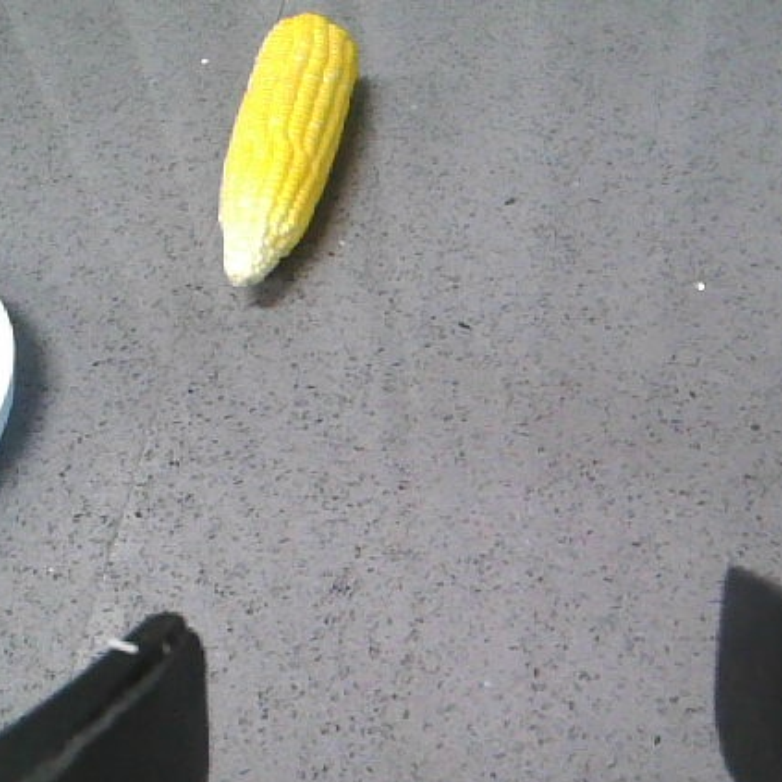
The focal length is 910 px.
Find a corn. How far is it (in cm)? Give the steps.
Position in the image: (293, 111)
Endpoints: (231, 134), (329, 167)
Span in pixels = √((329 − 231)² + (167 − 134)²) = 103 px
Actual span ≈ 4.7 cm
Depth = focal length × actual span / span in pixels = 910 × 4.7 / 103 = 41.5 cm
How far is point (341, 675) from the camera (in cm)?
29.1
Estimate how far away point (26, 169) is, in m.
0.474
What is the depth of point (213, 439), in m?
0.355
